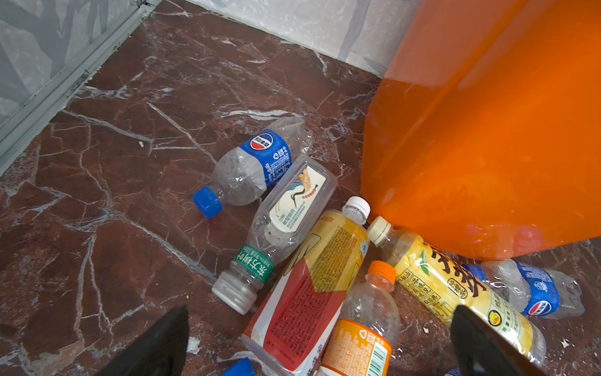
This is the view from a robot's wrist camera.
Input: How far away does pixel (134, 34) sit from the point where this was shot? Answer in a sentence.
Output: The depth is 0.413 m.
Input: How far is pixel (360, 177) from where the picture was taken? Answer in a sentence.
Output: Its depth is about 0.393 m.
Input: Find the real distance, not the image one, between pixel (360, 177) and pixel (134, 34). Tell me briefly.
Output: Best guess: 0.401 m.
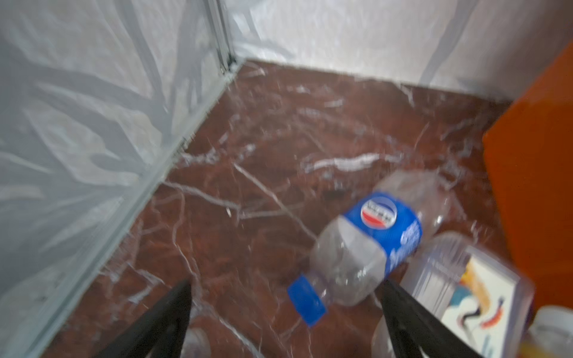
Input: How far away does pixel (379, 208) sit from the point where this was shot? Answer in a sentence.
Output: The depth is 0.167 m.
Input: How far is pixel (352, 283) from where the picture was taken? Answer in a sentence.
Output: Its depth is about 0.147 m.
Input: Find the real distance, not the image one, between pixel (352, 283) and pixel (344, 259). Tell me briefly.
Output: Best guess: 0.016 m.
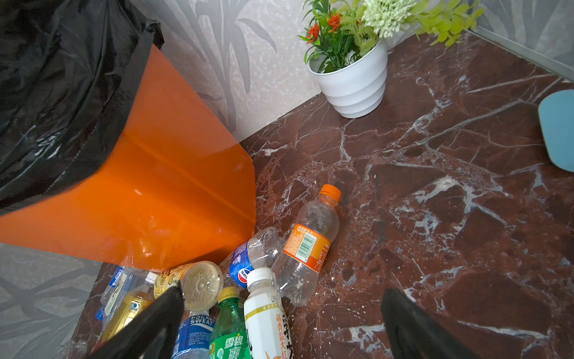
Input: How far away does pixel (333, 347) sit from the point where this was shot? Answer in a sentence.
Output: The depth is 0.243 m.
Input: How far is pixel (279, 125) from where the picture was taken? Answer in a sentence.
Output: Its depth is about 0.528 m.
Input: Find the real distance, not the image one, between pixel (333, 347) and pixel (412, 51). Tell me briefly.
Output: Best guess: 0.513 m.
